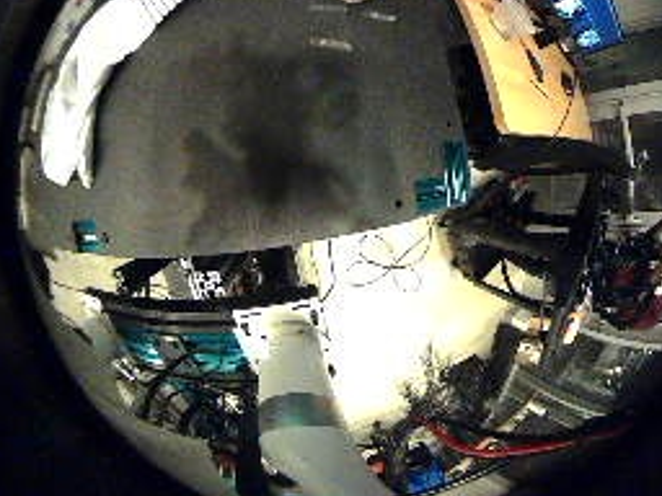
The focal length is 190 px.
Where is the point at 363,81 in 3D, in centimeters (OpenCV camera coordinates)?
(2.9, -17.8, 15.6)

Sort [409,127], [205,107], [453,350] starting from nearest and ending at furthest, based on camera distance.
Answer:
[205,107], [409,127], [453,350]

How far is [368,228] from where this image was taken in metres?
0.208

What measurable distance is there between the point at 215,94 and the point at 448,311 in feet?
5.868

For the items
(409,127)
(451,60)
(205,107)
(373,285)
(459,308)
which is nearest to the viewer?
(205,107)

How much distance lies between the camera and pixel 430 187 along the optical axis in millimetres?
223

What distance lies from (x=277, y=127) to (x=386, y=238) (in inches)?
40.03

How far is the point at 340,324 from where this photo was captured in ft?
4.127

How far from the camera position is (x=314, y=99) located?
0.157m

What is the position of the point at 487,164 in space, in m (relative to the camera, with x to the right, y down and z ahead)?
(0.610, -0.291, 0.550)

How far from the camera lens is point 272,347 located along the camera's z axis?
298mm

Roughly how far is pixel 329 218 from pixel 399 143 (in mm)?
115

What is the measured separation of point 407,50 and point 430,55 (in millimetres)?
40

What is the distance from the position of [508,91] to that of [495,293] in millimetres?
1071

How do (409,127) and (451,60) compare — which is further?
(451,60)

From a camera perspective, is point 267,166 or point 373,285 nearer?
point 267,166

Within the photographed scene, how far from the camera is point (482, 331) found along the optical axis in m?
1.653

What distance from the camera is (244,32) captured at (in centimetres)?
11.9

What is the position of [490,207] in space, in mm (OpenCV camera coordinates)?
(958, -180, 922)

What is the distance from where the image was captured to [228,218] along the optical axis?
0.595 feet

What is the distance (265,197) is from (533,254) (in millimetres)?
867

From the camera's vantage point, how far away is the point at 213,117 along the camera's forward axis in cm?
14.9

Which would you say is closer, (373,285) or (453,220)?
(453,220)
